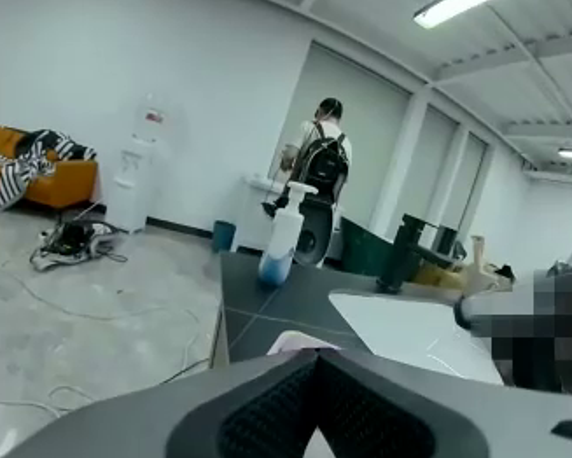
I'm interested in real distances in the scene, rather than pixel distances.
Going straight from the spot at pixel (406, 233) to the spot at pixel (289, 6) covers 2.96 metres.
Of the pair the spot at pixel (354, 154) and the spot at pixel (289, 6), the one farther out is the spot at pixel (354, 154).
Of the pair the spot at pixel (112, 261) and the spot at pixel (167, 0), the one farther out is the spot at pixel (167, 0).
